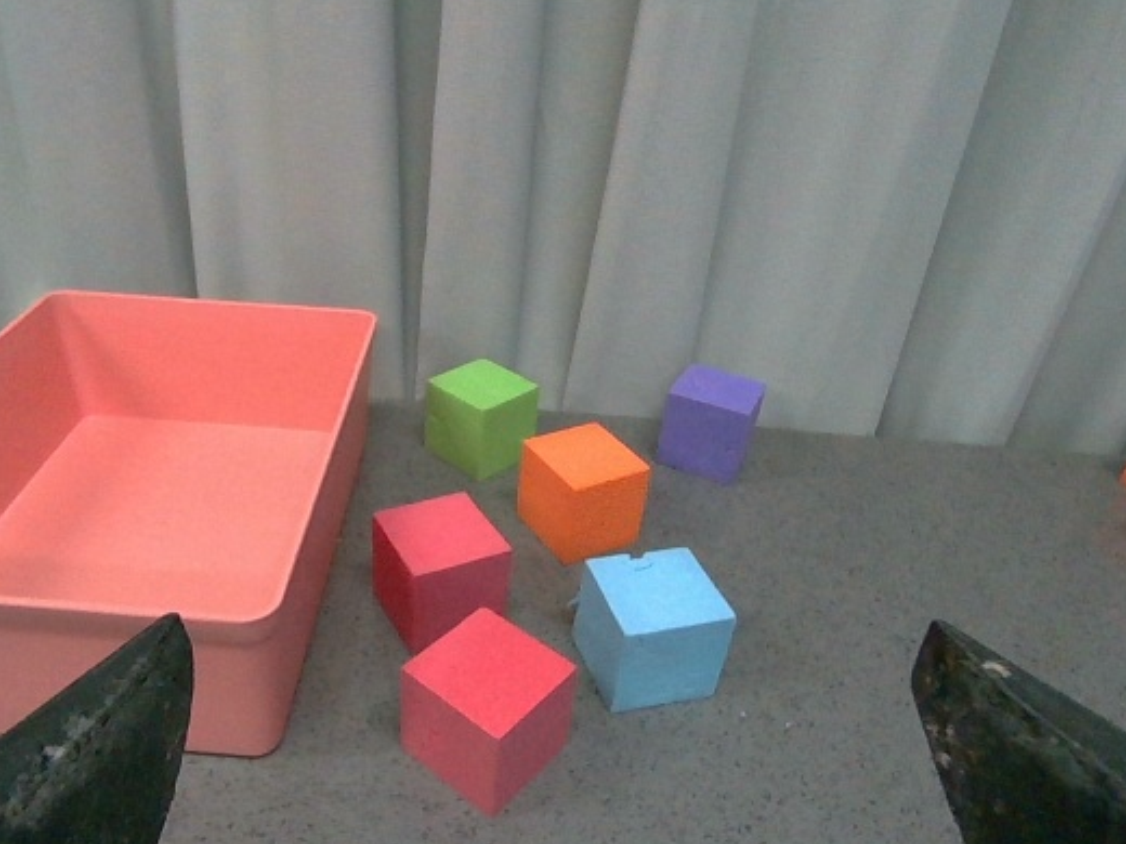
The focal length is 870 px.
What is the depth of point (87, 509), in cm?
58.2
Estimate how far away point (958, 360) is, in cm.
69.4
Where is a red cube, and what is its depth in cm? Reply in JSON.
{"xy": [483, 693], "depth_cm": 38.8}
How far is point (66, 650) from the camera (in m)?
0.375
